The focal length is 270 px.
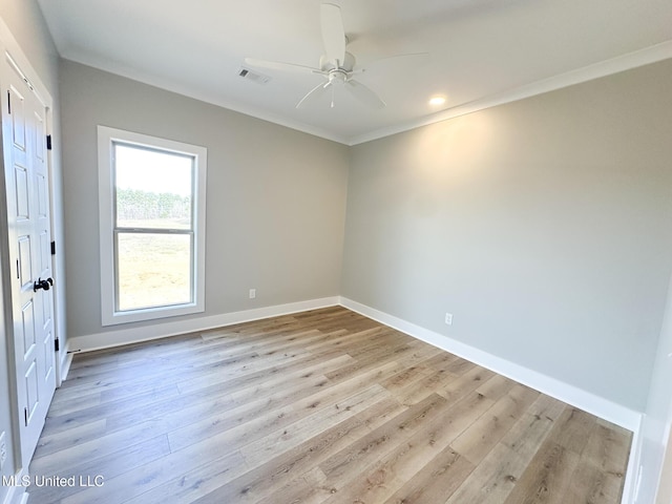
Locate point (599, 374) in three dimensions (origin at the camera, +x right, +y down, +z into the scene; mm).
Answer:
(2124, 988, 2197)

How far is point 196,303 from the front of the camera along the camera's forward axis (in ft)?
10.7

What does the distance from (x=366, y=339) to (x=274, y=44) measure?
10.1ft

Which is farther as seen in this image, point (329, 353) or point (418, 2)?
point (329, 353)

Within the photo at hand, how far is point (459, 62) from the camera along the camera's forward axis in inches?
86.6

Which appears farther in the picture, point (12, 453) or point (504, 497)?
point (504, 497)

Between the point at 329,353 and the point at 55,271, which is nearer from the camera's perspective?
the point at 55,271

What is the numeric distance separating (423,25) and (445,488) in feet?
9.33

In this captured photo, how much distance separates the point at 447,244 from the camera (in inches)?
125

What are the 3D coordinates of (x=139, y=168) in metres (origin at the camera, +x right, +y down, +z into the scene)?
(-2.05, -0.87, 2.83)

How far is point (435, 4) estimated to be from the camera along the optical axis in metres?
1.65

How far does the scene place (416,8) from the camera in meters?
1.69

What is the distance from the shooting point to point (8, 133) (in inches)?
48.9

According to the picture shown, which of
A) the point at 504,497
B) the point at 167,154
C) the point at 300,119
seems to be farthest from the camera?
the point at 300,119

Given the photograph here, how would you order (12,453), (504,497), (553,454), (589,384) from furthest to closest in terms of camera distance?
1. (589,384)
2. (553,454)
3. (504,497)
4. (12,453)

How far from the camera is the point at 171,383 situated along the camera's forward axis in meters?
2.24

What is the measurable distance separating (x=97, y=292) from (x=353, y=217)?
3.29 m

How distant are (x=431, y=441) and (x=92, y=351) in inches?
123

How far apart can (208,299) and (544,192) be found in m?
3.73

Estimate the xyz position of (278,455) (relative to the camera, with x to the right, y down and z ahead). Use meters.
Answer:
(-0.34, 1.21, 1.62)

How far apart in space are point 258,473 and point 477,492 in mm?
1199

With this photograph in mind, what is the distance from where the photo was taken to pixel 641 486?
1.21 metres

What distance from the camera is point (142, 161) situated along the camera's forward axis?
9.34ft
